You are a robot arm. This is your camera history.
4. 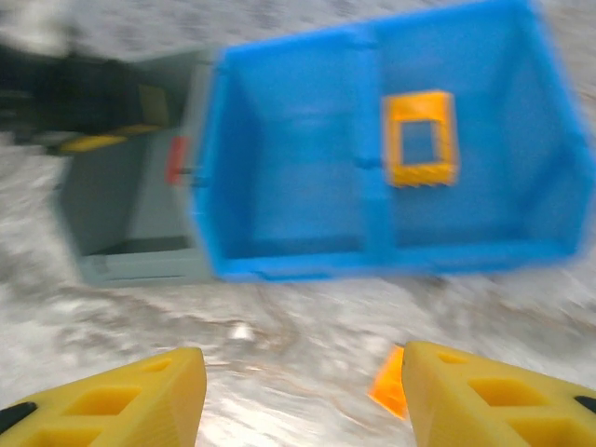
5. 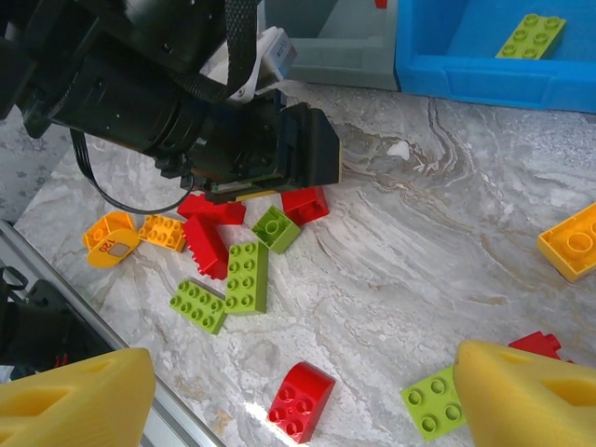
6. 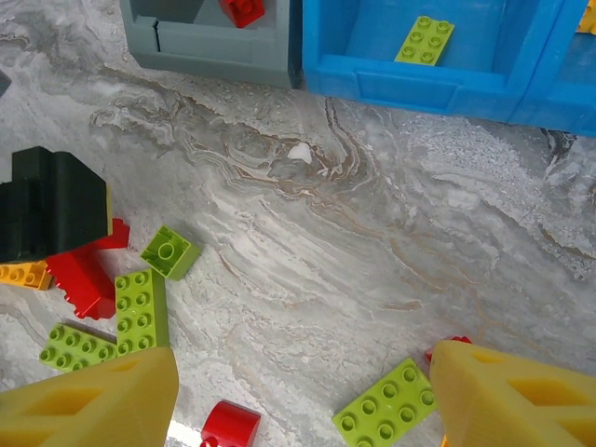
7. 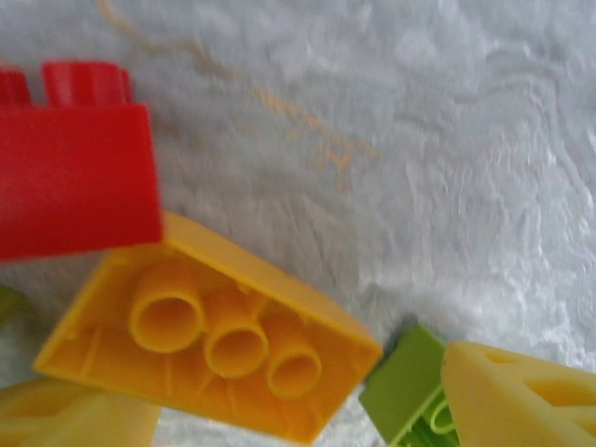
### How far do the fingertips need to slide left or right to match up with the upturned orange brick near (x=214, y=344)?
left: 0.7 inches

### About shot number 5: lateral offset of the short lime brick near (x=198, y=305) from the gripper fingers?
left: 3.8 inches

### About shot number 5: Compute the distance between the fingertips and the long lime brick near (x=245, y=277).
9.1 inches

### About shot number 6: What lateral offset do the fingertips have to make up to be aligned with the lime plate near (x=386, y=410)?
right: 2.1 inches

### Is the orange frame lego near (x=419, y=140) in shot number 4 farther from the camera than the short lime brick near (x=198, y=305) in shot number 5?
yes

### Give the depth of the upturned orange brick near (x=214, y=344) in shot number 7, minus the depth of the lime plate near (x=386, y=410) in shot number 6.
-5.8 inches

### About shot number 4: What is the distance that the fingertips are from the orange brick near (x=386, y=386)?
9.3 inches

